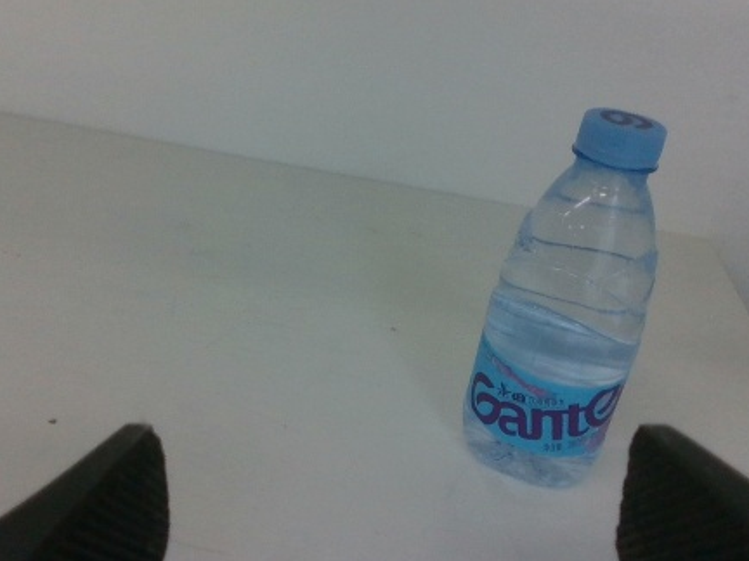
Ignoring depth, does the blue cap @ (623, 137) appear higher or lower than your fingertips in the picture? higher
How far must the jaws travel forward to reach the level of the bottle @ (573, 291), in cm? 19.0cm
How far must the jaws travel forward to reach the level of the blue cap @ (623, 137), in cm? 18.7cm
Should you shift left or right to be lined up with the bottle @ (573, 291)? right
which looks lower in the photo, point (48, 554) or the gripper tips point (48, 554)
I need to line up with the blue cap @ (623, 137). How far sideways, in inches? 3.5in right
